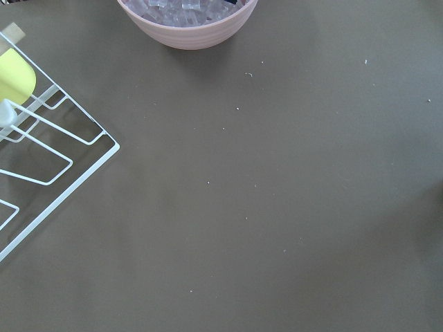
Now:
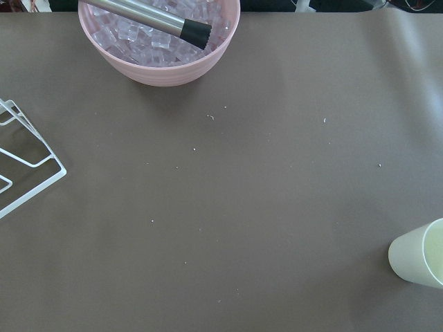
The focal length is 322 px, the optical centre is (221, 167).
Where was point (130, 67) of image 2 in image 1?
[168, 32]
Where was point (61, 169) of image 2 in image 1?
[115, 143]
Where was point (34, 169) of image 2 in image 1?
[90, 146]
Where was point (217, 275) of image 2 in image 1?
[278, 226]
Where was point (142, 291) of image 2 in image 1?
[209, 248]
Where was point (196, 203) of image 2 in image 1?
[247, 161]
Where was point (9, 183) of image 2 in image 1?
[70, 162]
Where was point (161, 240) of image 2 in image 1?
[219, 199]
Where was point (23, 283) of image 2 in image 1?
[99, 252]
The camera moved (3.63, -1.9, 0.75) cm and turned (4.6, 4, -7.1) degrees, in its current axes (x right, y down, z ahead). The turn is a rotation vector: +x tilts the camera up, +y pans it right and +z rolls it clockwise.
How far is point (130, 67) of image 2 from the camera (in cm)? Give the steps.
Same point in image 1: (168, 32)
Lens distortion: small
With the camera's turn undone = (168, 32) rotated by (-4.6, -4, 7.1) degrees = (162, 53)
Disparity in x = 162 - 130 = 32 px
Pixels from centre = 162 - 221 = -59 px
Depth = (focal length * move right - pixels from centre * move ahead) / disparity = (322 * 3.63 - (-59) * 0.75) / 32 = (1168.86 - (-44.25)) / 32 = 1213.11 / 32 = 37.9 cm
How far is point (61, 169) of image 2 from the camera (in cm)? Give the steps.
Same point in image 1: (115, 143)
Lens distortion: small
With the camera's turn undone = (115, 143) rotated by (-4.6, -4, 7.1) degrees = (92, 154)
Disparity in x = 92 - 61 = 31 px
Pixels from centre = 92 - 221 = -129 px
Depth = (focal length * move right - pixels from centre * move ahead) / disparity = (322 * 3.63 - (-129) * 0.75) / 31 = (1168.86 - (-96.75)) / 31 = 1265.61 / 31 = 40.8 cm
